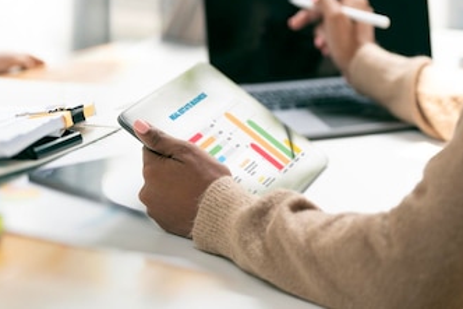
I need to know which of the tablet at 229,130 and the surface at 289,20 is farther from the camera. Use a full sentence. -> Between the tablet at 229,130 and the surface at 289,20, the object deeper in the scene is the surface at 289,20.
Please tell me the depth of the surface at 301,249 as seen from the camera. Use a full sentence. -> The estimated depth of the surface at 301,249 from the camera is 98 centimeters.
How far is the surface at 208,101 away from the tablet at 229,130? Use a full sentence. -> Measured point to point, the surface at 208,101 and the tablet at 229,130 are 4 centimeters apart.
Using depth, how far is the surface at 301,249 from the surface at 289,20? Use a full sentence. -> The distance from the surface at 301,249 to the surface at 289,20 is 73 centimeters.
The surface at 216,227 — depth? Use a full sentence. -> From where the picture was taken, the surface at 216,227 is about 104 centimeters away.
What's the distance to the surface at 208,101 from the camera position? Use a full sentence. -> The surface at 208,101 lies at roughly 123 centimeters from the camera.
